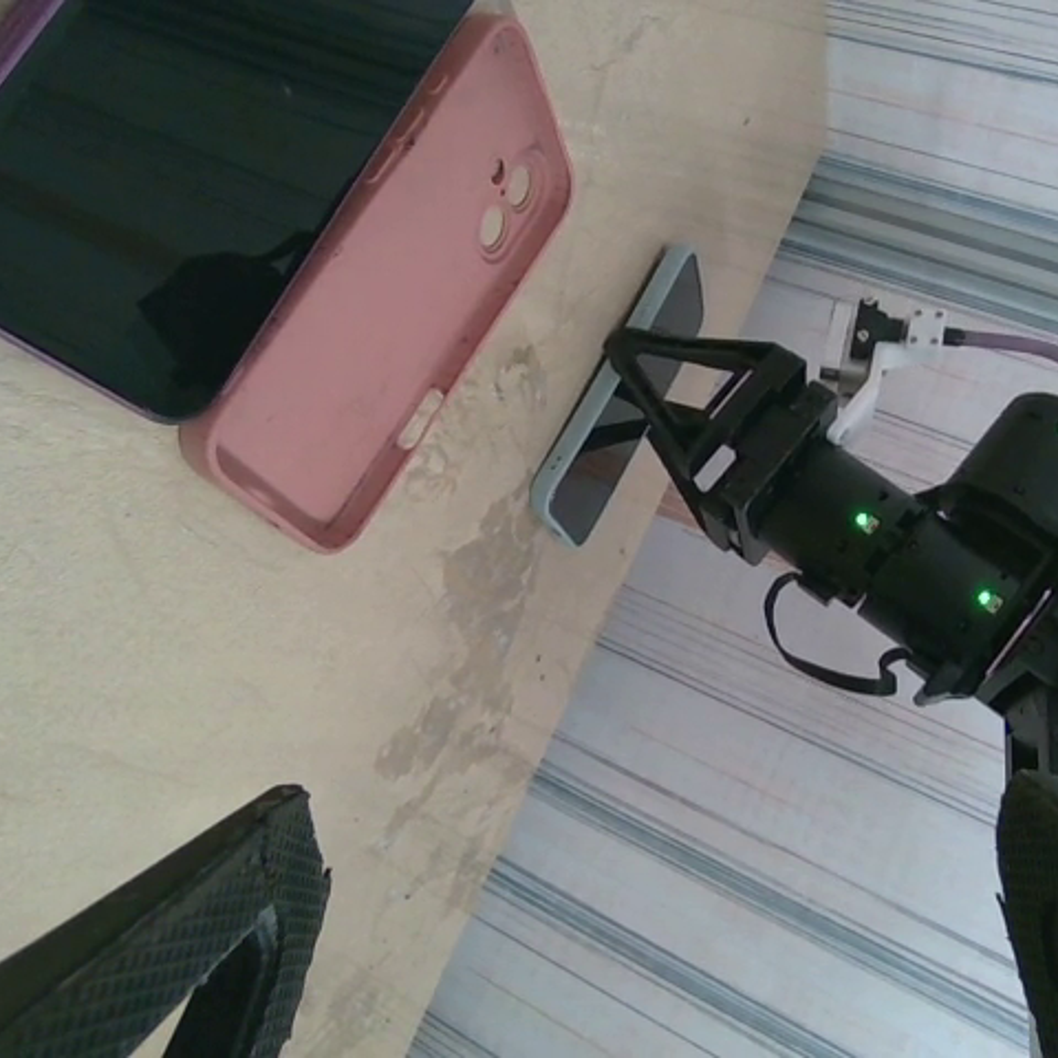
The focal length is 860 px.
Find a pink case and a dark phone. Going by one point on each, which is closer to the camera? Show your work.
Pink case: at (391, 287), depth ≈ 24.3 cm
Dark phone: at (146, 175), depth ≈ 15.8 cm
Depths: 15.8 < 24.3
Answer: dark phone
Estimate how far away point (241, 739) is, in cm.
26.0
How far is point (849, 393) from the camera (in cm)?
40.2
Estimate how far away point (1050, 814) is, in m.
0.08
